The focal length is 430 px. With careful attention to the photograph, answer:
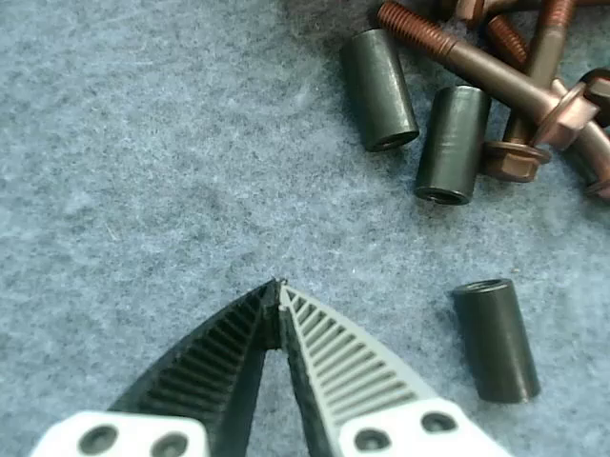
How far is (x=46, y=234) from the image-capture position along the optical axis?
0.454 feet

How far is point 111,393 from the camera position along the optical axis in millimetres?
134

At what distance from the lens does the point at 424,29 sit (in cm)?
13.9

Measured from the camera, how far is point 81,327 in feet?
0.45

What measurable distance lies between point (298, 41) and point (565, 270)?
0.388 ft

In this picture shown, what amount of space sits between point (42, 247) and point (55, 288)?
14 mm

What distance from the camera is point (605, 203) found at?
0.15 meters

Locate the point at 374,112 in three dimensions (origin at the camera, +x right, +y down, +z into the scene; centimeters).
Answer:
(2.1, -3.6, 13.3)

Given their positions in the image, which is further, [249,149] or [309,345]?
[249,149]

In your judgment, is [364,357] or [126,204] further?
[126,204]

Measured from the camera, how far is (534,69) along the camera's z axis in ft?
0.44

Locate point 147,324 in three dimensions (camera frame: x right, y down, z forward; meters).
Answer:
(-0.050, 0.030, 0.136)

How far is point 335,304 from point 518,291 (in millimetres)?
60

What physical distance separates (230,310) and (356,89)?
0.08 m

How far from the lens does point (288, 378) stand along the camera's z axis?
0.448ft

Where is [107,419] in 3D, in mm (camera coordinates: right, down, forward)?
(-34, 33, 75)

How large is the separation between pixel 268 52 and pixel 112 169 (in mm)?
65

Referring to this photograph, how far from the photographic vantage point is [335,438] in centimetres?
7.4

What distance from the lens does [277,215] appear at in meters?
0.14

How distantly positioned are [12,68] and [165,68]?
0.166ft
